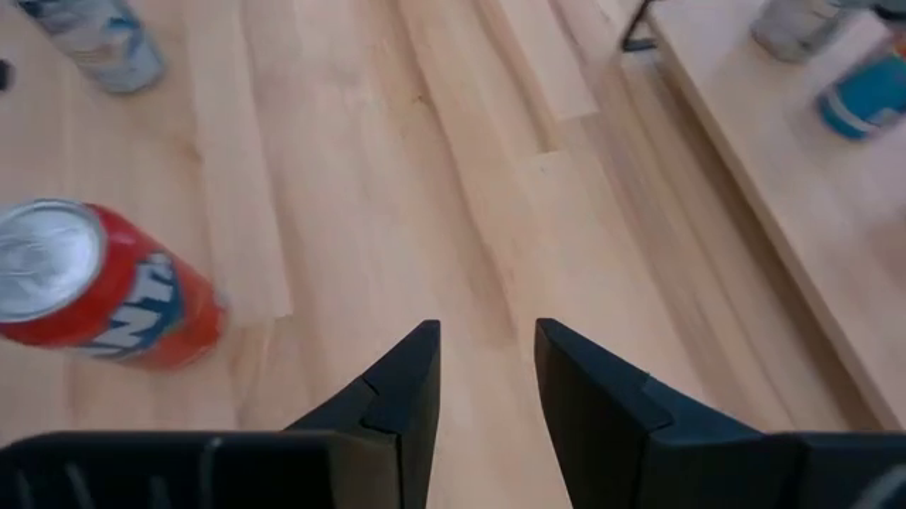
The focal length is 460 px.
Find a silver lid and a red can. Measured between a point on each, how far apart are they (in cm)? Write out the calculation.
Silver lid: pixel (51, 231), depth ≈ 18.8 cm
Red can: pixel (105, 299), depth ≈ 18.9 cm
Difference across the image ≈ 3.5 cm
Depth difference = 18.9 - 18.8 = 0.1 cm
Distance = √(difference across the image² + depth difference²) = √(3.5² + 0.1²) = 3.5 cm
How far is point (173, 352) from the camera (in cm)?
25.3
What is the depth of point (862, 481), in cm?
3.6
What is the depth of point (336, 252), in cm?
32.4
